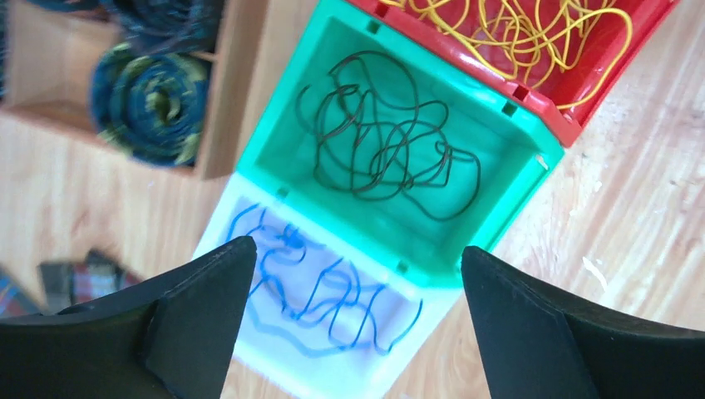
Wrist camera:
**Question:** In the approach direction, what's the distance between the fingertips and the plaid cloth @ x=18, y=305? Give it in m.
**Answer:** about 0.070 m

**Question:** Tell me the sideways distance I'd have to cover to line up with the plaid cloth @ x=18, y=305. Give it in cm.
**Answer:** left: 35.9 cm

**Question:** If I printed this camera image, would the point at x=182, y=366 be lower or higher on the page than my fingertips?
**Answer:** lower

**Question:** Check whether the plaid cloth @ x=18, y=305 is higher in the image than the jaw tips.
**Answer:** no

